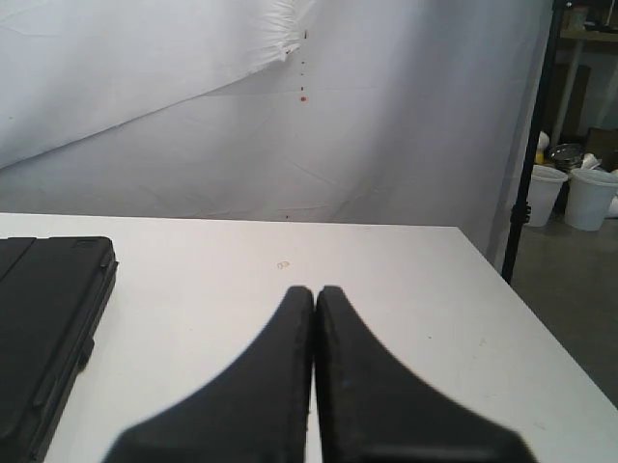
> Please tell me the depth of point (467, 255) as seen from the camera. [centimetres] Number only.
66.9
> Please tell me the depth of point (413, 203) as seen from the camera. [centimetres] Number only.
103.6
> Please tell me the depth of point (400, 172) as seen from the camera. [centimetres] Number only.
100.6
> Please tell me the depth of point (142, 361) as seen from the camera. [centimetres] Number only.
42.2
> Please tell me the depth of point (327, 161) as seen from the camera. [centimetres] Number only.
98.2
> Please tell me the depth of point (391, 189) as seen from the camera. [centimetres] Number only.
101.9
